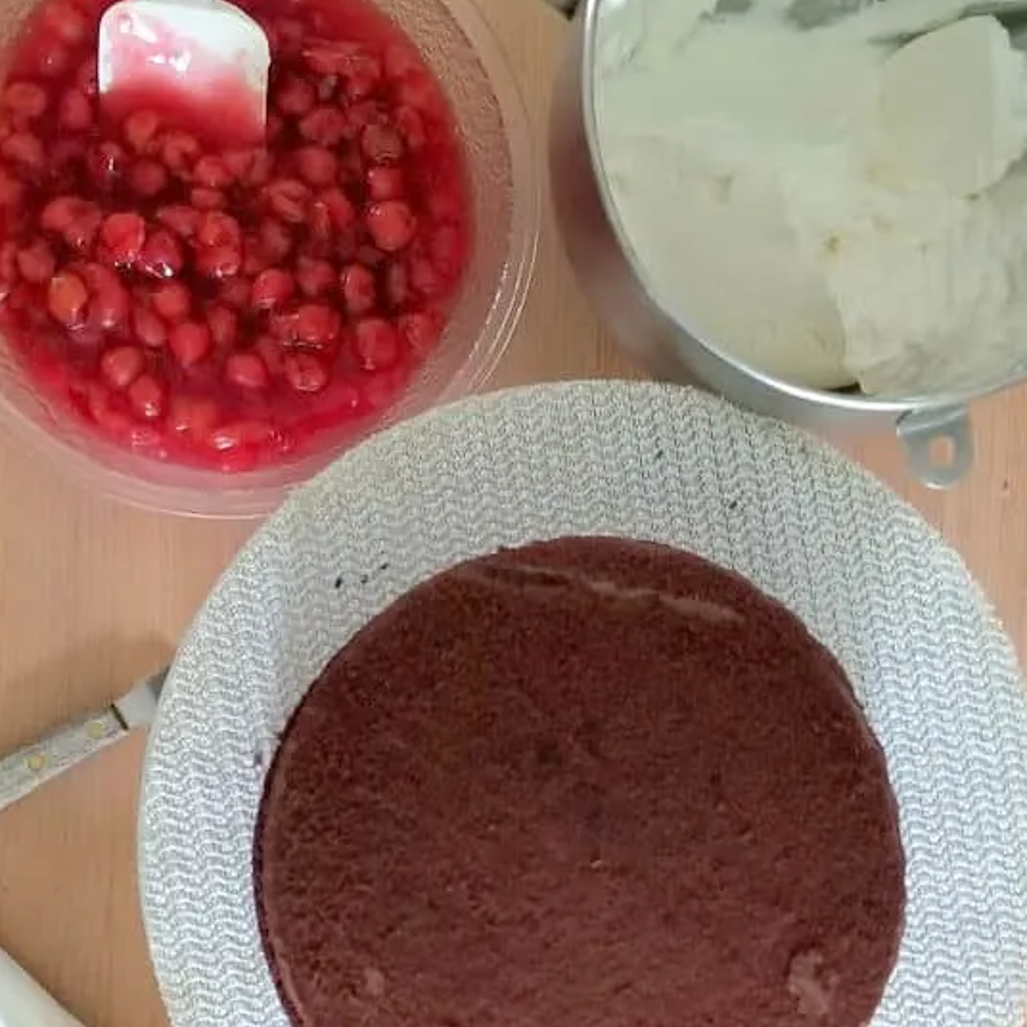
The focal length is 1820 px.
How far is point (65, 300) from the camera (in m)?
0.812
